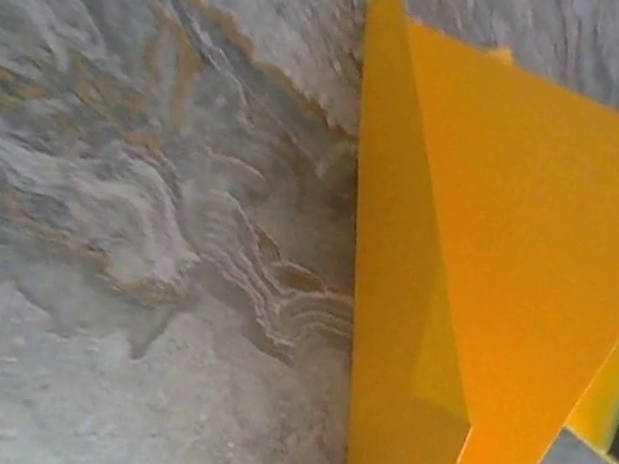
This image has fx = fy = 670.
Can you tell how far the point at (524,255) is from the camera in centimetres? About 12.9 centimeters.
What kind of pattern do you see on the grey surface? It has a marble-like pattern of wavy, swirling veins in pale grey, white and brown.
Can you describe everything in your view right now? I see a grey, stone-look surface filling the left side of the view. On the right there is a large, flat-sided yellow-orange shape with straight edges and what look like folds. Small bits of the grey surface also show at the top right and bottom right corners.
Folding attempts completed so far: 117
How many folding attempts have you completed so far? I have completed 117 folding attempts so far.
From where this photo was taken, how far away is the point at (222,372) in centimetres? About 14.3 centimeters.
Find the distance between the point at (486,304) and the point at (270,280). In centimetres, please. About 4.8 centimeters.
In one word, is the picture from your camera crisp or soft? Soft
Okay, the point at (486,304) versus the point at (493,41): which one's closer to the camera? The point at (486,304).
